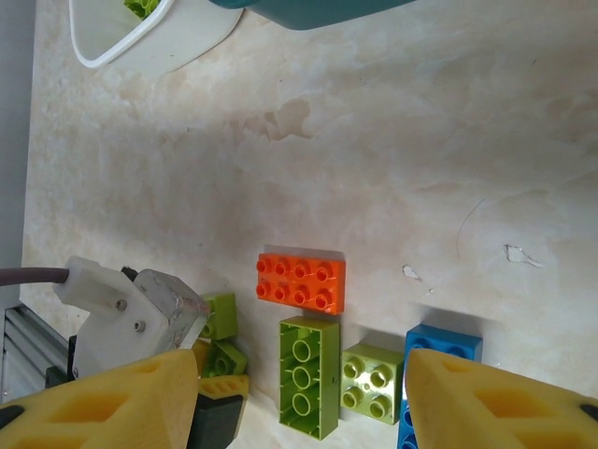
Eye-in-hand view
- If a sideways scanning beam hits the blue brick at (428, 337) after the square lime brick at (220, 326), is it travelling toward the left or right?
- Right
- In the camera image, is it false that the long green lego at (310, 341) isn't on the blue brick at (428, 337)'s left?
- Yes
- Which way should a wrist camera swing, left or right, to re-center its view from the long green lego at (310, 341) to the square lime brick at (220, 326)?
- Left
